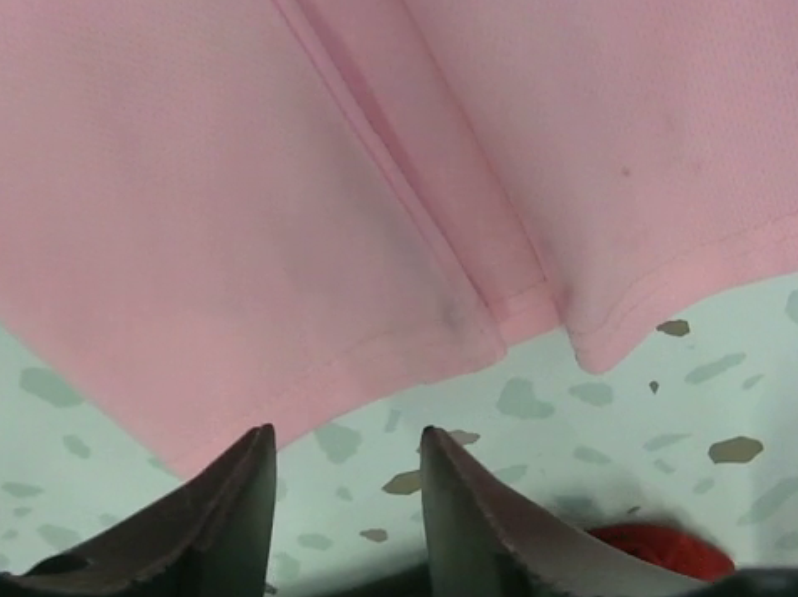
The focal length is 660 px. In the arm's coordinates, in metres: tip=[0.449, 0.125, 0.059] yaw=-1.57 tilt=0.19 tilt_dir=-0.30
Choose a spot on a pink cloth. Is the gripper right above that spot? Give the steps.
Pink cloth: at (278, 184)
Where the gripper would land: (338, 317)
Error right in the picture ≈ -0.014 m
Error up in the picture ≈ 0.040 m
Picture right, in the arm's axes = (cos(yaw), sin(yaw)) = (cos(-1.57), sin(-1.57)) = (0.001, -1.000)
Picture up, in the arm's axes = (-sin(yaw), cos(yaw)) = (1.000, 0.001)
Move = error right × picture right + error up × picture up = -0.014 × (0.001, -1.000) + 0.040 × (1.000, 0.001) = (0.040, 0.014) m
Target = tip + move = (0.449, 0.125) + (0.040, 0.014) = (0.489, 0.139) m
Length of the move = √(0.040² + 0.014²) = 0.042 m
Lined up (within 0.02 m)? 0.042 ≥ 0.02, so no
